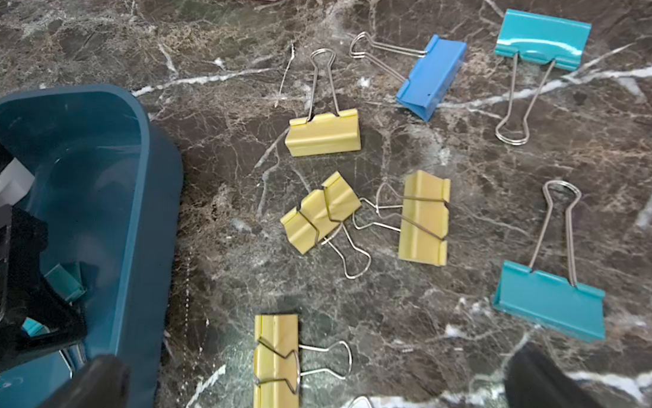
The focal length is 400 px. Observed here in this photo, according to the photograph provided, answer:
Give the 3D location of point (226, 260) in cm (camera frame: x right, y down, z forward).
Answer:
(-7.0, 3.6, 28.5)

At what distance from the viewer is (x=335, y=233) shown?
0.894 ft

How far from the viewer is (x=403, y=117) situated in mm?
280

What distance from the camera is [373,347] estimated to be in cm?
25.5

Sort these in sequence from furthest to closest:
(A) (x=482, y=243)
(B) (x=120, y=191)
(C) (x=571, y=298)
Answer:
1. (B) (x=120, y=191)
2. (A) (x=482, y=243)
3. (C) (x=571, y=298)

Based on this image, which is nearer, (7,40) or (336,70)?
(336,70)

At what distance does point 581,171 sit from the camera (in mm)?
250

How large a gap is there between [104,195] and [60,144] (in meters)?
0.062

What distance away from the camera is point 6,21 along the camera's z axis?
383mm

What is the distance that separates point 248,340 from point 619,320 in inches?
8.50

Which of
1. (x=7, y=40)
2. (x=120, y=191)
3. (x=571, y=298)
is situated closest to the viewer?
(x=571, y=298)

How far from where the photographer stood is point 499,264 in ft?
0.821

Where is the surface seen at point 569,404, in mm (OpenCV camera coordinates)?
(46, 34, 82)

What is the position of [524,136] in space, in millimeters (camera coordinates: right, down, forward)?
(128, -42, 261)

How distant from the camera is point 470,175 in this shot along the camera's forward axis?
0.263 m

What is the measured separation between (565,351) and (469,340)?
0.050 m

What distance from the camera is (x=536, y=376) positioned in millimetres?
92

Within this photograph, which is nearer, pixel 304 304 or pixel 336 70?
pixel 304 304

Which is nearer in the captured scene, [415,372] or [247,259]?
[415,372]

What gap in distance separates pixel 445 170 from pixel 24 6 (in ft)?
1.455

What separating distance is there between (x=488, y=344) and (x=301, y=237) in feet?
0.405

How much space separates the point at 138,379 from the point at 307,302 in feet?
0.350

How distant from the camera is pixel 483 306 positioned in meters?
0.248
